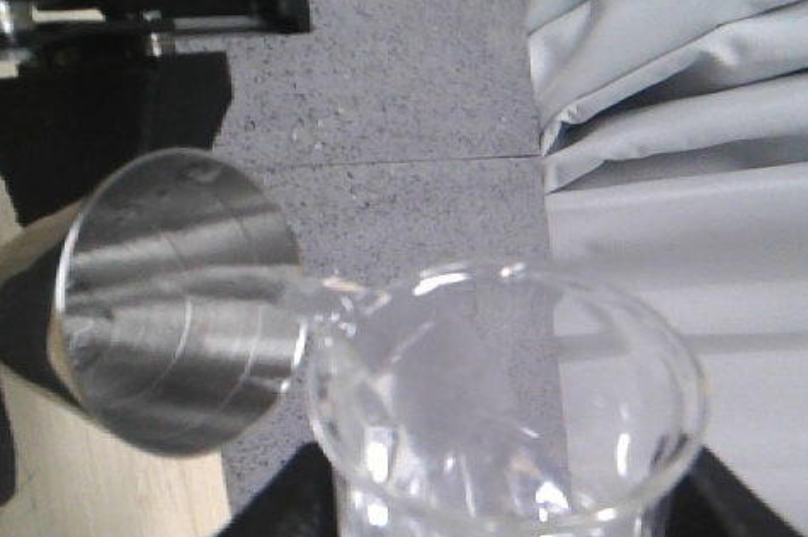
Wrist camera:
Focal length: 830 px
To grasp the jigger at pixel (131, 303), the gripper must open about 4 cm.
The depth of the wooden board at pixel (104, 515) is 26 cm.
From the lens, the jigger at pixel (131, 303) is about 13 cm away.
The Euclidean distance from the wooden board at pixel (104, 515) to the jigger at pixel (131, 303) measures 16 cm.
